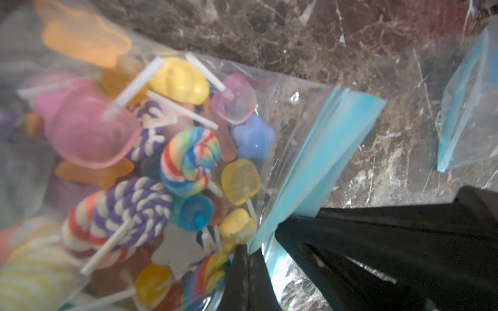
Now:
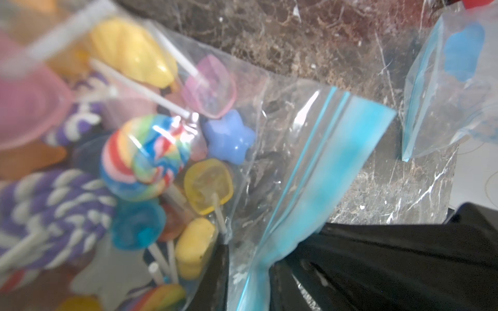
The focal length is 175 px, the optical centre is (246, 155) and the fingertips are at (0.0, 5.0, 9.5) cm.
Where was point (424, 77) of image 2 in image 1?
[466, 88]
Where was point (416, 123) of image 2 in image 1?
[455, 134]
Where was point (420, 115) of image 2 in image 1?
[459, 125]
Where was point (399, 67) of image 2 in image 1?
[438, 79]
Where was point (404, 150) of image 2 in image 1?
[440, 160]
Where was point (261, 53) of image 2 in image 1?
[313, 75]
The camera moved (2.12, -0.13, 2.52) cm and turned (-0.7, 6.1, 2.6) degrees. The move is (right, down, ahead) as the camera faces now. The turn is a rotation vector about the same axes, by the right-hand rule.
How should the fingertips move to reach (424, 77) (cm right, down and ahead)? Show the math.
In image 1: (466, 88)
Lens distortion: small
With the camera's turn undone = (466, 88) rotated by (0.7, -6.1, -2.6) degrees = (422, 85)
Disparity in y = 85 - 77 = 8 px, too small to triangulate
Depth by eye ~ 20.1 cm
Right of the camera ~ 20.6 cm
Down from the camera ~ -8.5 cm
From the fingertips = (right, down, depth) - fingertips = (20.6, -8.5, 20.1) - (0.0, 5.0, 9.5) = (20.6, -13.5, 10.6) cm
Would closing now pinch that exact spot? no
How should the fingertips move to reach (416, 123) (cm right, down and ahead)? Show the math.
In image 1: (455, 134)
Lens distortion: small
With the camera's turn undone = (455, 134) rotated by (0.7, -6.1, -2.6) degrees = (414, 126)
Disparity in y = 126 - 123 = 3 px, too small to triangulate
Depth by eye ~ 21.2 cm
Right of the camera ~ 20.8 cm
Down from the camera ~ -3.7 cm
From the fingertips = (right, down, depth) - fingertips = (20.8, -3.7, 21.2) - (0.0, 5.0, 9.5) = (20.8, -8.7, 11.7) cm
Would closing now pinch that exact spot? no
